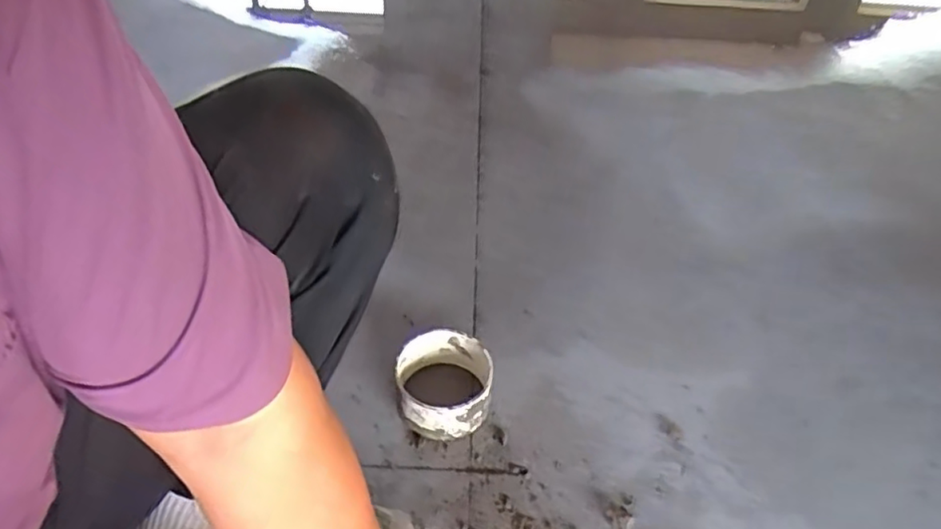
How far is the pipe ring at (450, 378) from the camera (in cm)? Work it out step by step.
Edges: (444, 328), (444, 442)
Real size ≈ 13.2 cm
Apparent size = 442 - 328 = 114 px
Focal length ≈ 620 px
Depth = focal length · real size / apparent size = 620 · 13.2 / 114 = 71.8 cm
